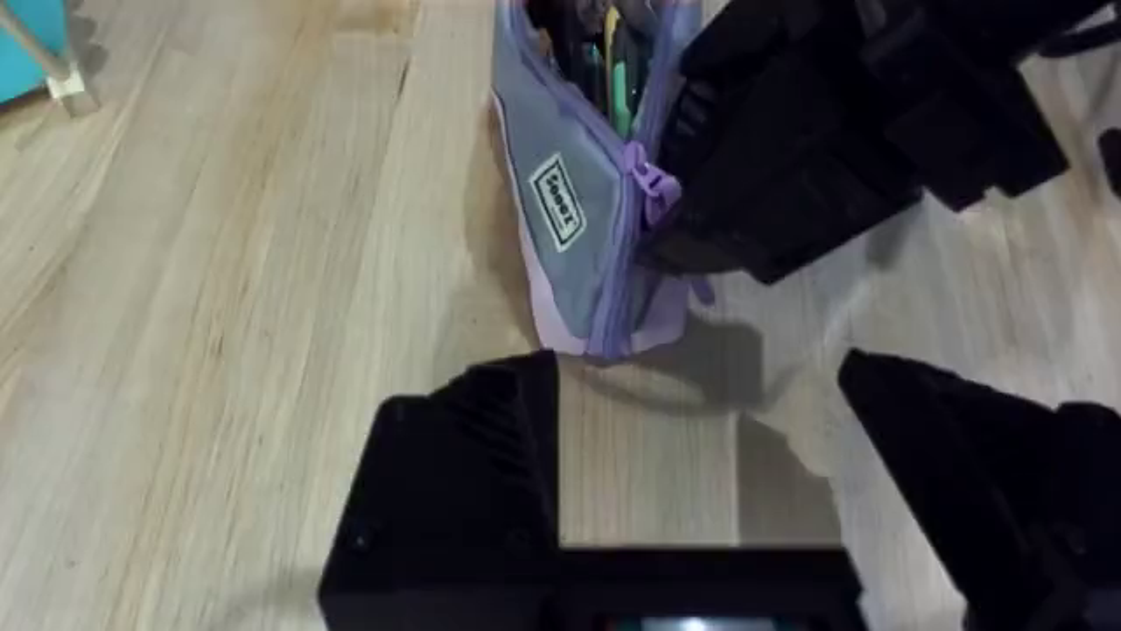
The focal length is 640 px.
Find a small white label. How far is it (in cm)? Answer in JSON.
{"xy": [566, 219], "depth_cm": 27.0}
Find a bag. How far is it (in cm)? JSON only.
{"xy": [589, 184], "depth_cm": 25.4}
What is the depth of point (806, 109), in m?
0.166
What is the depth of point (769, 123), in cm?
17.3
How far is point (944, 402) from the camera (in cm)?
16.7
